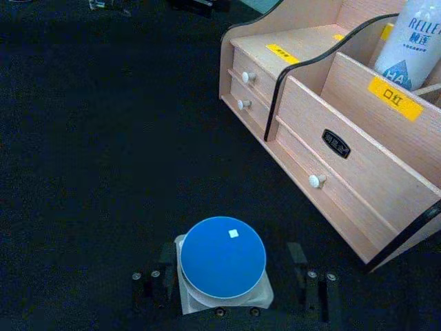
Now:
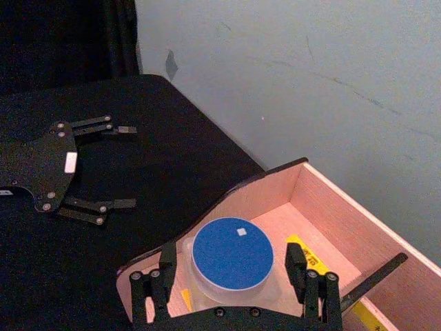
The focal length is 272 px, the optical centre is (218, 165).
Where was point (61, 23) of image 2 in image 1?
out of view
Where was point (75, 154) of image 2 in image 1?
out of view
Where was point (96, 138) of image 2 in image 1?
out of view
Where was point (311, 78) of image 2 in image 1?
out of view
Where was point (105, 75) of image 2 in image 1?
out of view
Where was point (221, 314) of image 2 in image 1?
on the gripper
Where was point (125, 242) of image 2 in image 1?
[206, 68]
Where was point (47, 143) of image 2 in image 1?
out of view
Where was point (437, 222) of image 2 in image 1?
out of view
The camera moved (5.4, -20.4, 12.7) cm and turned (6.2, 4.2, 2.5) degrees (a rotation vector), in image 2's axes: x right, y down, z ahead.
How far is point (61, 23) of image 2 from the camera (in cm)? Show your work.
In image 1: out of view, so can't triangulate
Depth ≈ 65.7 cm
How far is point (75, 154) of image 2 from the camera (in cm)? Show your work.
In image 1: out of view, so can't triangulate
Depth ≈ 23.8 cm
